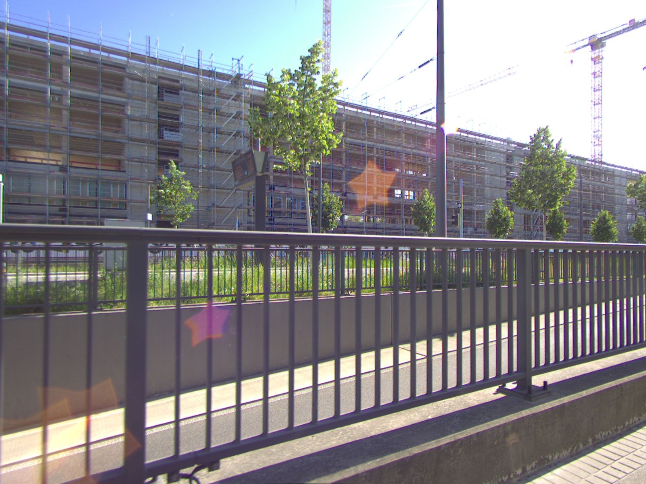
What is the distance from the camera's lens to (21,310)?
20.4 ft

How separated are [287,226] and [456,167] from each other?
3182cm

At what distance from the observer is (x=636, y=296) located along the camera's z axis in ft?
12.1

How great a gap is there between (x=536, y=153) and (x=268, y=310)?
40.8 ft

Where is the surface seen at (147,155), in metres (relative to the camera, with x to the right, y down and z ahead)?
(-18.43, -8.72, 41.11)

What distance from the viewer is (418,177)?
203ft

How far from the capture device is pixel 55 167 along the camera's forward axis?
121ft

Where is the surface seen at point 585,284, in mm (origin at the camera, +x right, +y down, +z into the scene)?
(2043, 317, 3175)

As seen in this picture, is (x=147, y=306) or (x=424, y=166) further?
(x=424, y=166)

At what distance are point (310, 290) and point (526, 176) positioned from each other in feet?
33.4

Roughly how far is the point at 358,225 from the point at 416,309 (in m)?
45.4

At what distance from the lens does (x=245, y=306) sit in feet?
24.6

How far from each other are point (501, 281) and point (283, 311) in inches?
230

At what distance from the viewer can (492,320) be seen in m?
11.4

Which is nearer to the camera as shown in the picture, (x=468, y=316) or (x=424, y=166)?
(x=468, y=316)

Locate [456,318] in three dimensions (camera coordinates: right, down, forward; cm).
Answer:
(354, 195, 1068)

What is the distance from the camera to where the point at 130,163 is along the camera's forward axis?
40.2 metres

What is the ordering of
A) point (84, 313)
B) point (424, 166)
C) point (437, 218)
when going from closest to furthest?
point (84, 313) < point (437, 218) < point (424, 166)

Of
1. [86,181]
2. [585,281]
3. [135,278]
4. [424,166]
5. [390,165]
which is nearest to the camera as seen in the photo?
[585,281]

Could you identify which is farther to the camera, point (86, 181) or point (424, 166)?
point (424, 166)

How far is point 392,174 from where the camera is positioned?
59332mm

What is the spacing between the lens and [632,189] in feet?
70.0

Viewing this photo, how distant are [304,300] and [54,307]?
174 inches
